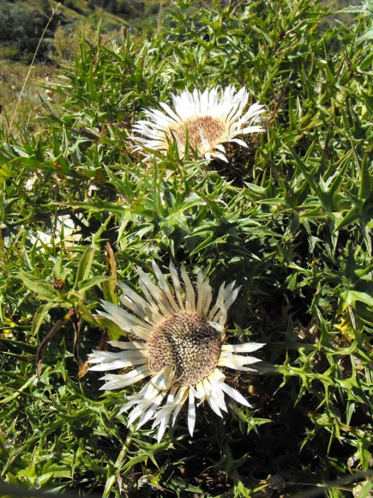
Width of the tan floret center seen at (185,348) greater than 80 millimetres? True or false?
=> false
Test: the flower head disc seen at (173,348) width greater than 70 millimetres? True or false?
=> true
